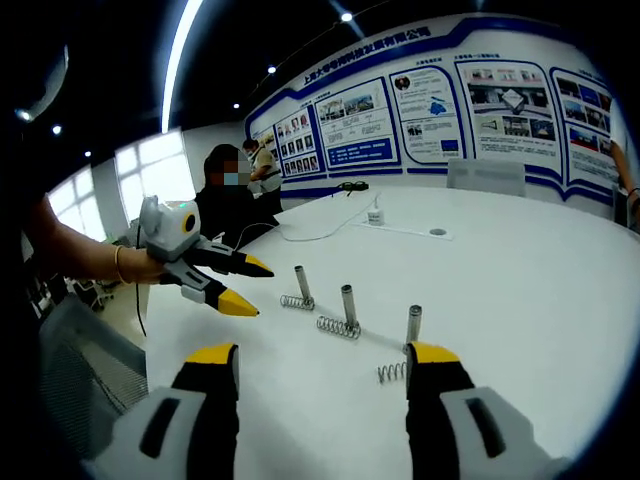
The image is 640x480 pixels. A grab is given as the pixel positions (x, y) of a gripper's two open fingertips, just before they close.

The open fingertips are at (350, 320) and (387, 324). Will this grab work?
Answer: No

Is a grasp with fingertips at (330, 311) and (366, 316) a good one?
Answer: Yes

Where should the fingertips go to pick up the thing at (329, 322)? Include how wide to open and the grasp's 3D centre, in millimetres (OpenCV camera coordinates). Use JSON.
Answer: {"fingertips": [[324, 313], [372, 301]], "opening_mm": 57, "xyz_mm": [29, 68, 230]}

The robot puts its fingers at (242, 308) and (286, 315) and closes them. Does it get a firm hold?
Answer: No

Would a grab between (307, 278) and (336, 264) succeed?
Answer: No

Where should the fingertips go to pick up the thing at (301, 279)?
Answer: [[284, 286], [322, 287]]

